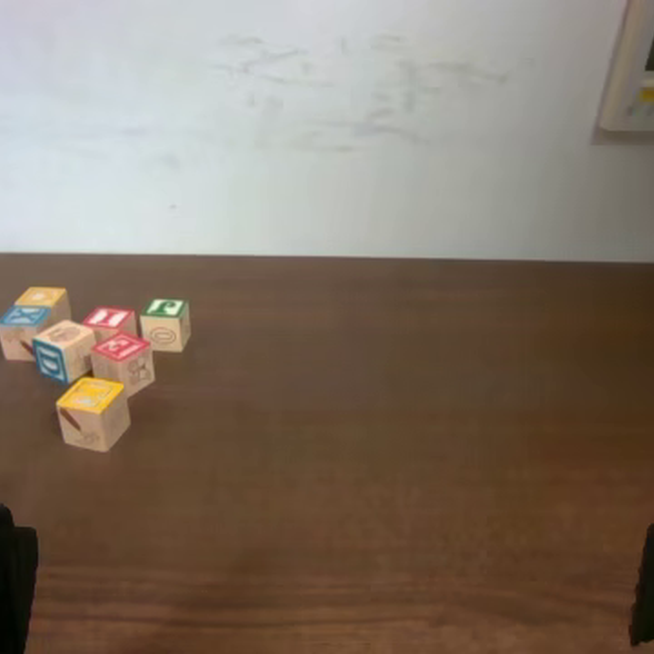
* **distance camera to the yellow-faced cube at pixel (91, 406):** 34.8 cm
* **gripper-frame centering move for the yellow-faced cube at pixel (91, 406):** left: 12.9 cm; down: 11.7 cm
